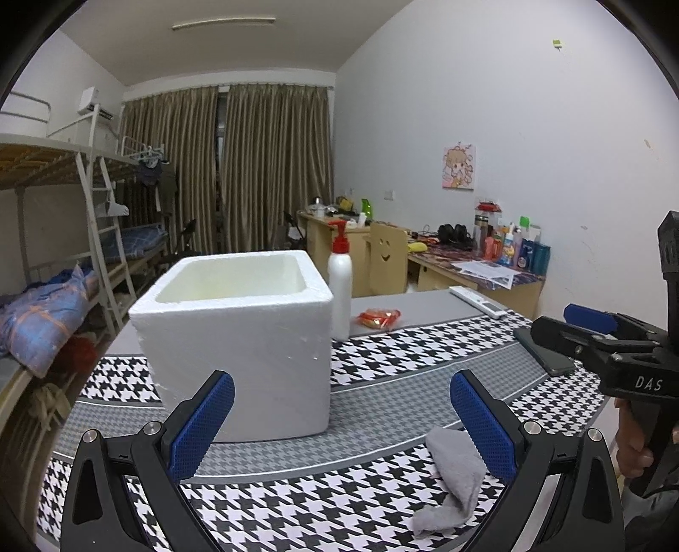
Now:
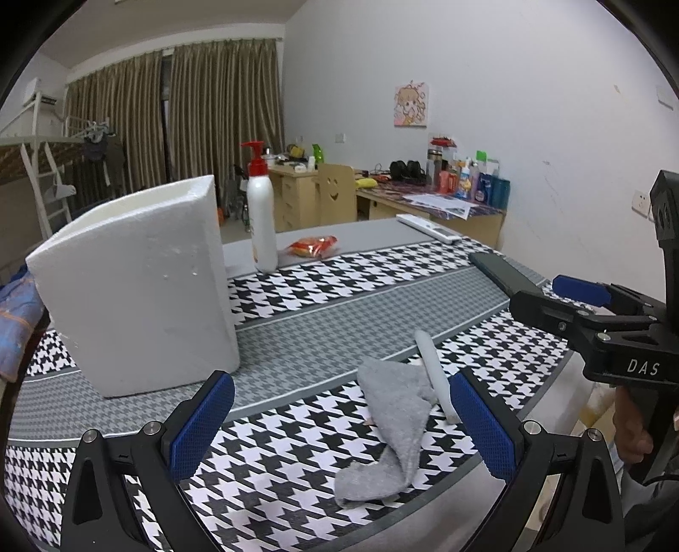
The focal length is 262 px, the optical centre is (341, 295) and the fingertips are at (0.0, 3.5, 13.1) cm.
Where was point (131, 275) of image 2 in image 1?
[256, 352]
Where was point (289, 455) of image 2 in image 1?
[372, 501]
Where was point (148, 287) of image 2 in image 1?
[269, 364]
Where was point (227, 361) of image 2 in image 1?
[320, 424]
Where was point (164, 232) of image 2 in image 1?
[294, 322]
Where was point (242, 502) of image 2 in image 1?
[333, 536]
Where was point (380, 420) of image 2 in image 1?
[447, 474]
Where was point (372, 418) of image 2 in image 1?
[439, 472]
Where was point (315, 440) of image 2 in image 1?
[393, 489]
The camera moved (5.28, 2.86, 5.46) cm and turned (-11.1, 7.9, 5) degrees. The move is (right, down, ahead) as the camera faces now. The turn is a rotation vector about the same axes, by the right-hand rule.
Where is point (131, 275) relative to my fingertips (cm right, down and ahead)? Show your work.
Match in image 1: (256, 352)
Lens distortion: too large to triangulate
Depth ~ 13.7 cm
Right of the camera ~ -14.5 cm
Down from the camera ~ -1.4 cm
Offset = (right, down, depth) - fingertips = (-14.5, -1.4, 13.7) - (0.0, 3.5, 13.1) = (-14.5, -4.9, 0.6) cm
Would the fingertips close on that exact spot? no
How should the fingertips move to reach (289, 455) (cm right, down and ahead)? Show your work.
Match in image 1: (372, 501)
Lens distortion: too large to triangulate
Depth ~ 16.1 cm
Right of the camera ~ -3.8 cm
Down from the camera ~ 11.5 cm
Offset = (right, down, depth) - fingertips = (-3.8, 11.5, 16.1) - (0.0, 3.5, 13.1) = (-3.8, 8.0, 3.0) cm
Would the fingertips close on that exact spot? no
